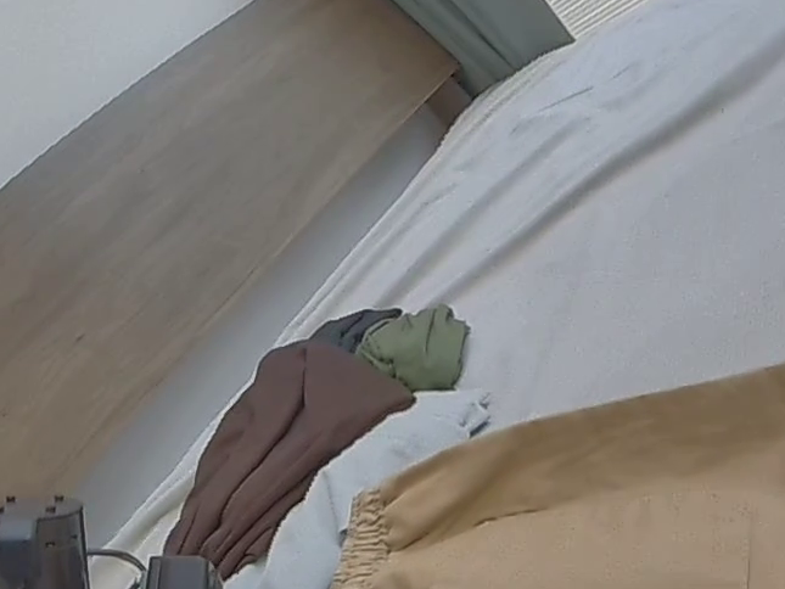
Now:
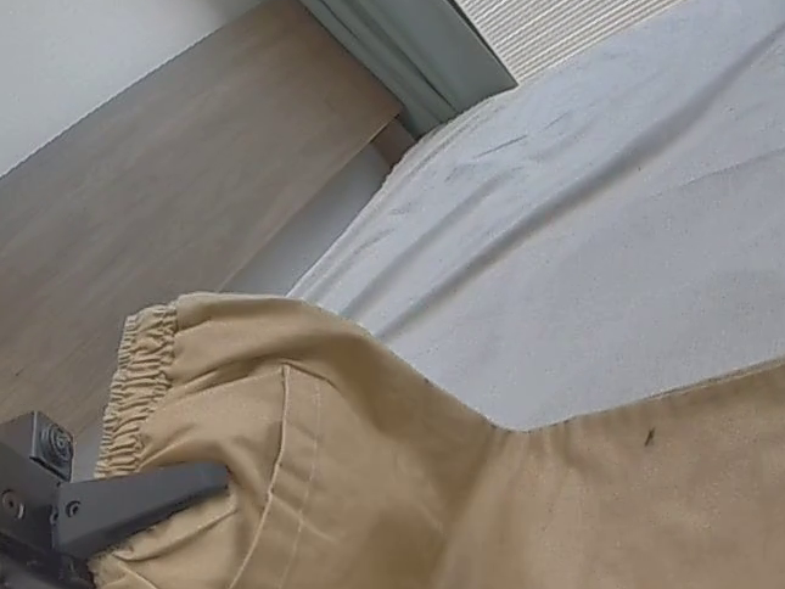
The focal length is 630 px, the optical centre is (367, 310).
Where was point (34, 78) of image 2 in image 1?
[85, 44]
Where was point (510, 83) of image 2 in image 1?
[567, 37]
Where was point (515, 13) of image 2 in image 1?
out of view
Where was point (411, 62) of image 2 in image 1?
[466, 18]
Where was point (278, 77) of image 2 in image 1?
[331, 37]
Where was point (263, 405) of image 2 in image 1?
moved
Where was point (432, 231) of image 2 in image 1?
[500, 185]
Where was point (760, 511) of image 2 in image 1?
out of view
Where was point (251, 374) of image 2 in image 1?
moved
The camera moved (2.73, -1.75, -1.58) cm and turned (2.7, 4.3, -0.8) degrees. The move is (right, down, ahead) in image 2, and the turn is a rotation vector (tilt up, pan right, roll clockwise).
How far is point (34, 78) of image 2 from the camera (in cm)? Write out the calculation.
Same point in image 1: (85, 44)
Lens distortion: too large to triangulate
Depth ≈ 103.7 cm
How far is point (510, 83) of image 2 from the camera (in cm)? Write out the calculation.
Same point in image 1: (567, 37)
Lens distortion: too large to triangulate
Depth ≈ 128.0 cm
